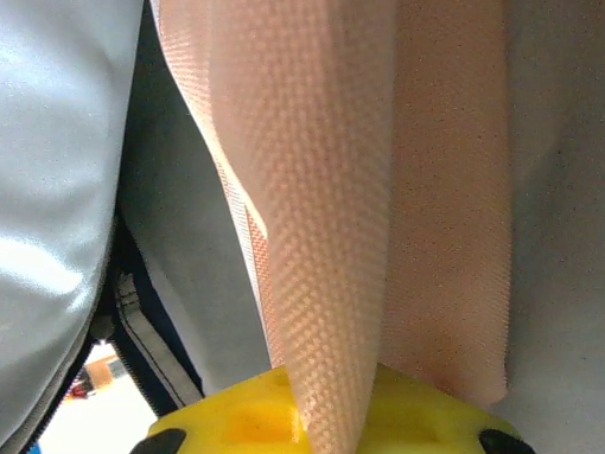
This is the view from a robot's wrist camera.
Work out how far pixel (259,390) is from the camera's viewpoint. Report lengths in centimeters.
7.6 cm.
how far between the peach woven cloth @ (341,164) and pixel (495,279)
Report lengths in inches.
2.4 in.
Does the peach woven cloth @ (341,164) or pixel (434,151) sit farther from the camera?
Pixel (434,151).
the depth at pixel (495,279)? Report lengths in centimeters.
10.0 cm.
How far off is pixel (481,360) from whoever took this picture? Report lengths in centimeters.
10.6 cm.
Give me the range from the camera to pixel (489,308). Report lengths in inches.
4.0 in.
